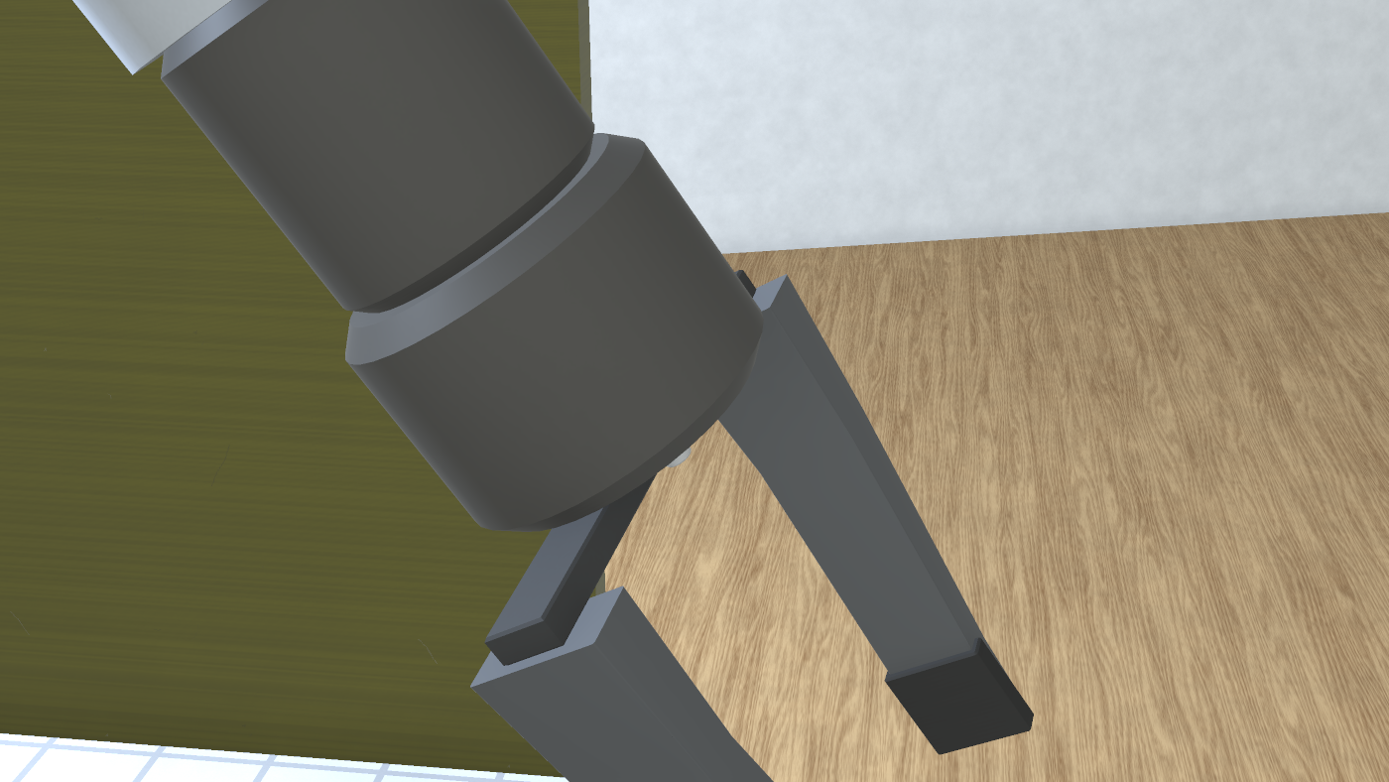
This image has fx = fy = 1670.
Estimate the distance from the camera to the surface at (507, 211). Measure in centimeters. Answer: 26.1 cm.
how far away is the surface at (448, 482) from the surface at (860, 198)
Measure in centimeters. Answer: 347.0 cm.
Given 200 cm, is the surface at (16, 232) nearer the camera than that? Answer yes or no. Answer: Yes.
